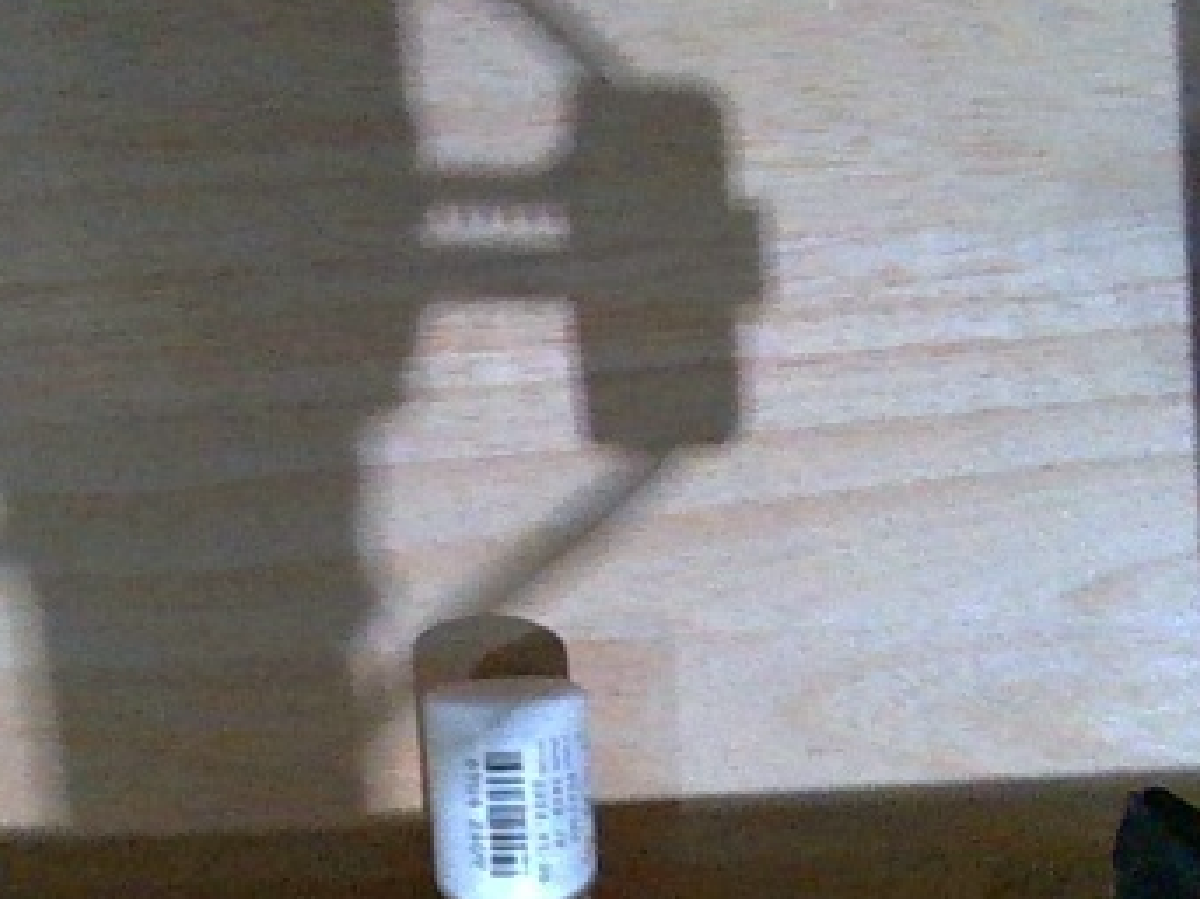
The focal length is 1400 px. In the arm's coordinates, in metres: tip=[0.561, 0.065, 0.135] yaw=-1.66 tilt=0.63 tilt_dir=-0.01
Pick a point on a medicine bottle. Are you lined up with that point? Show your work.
Medicine bottle: at (512, 848)
Going straight down, the gripper lands at: (512, 746)
Error right in the image ≈ 0.000 m
Error up in the image ≈ -0.018 m
Image right, in the arm's axes = (cos(yaw), sin(yaw)) = (cos(-1.66), sin(-1.66)) = (-0.089, -0.996)
Image up, in the arm's axes = (-sin(yaw), cos(yaw)) = (0.996, -0.089)
Move = error right × image right + error up × image up = 0.000 × (-0.089, -0.996) + (-0.018) × (0.996, -0.089) = (-0.018, 0.002) m
New position = tip + move = (0.561, 0.065) + (-0.018, 0.002) = (0.543, 0.067) m
Length of the move = √((-0.018)² + 0.002²) = 0.018 m
Lined up (within 0.02 m)? 0.018 < 0.02, so yes
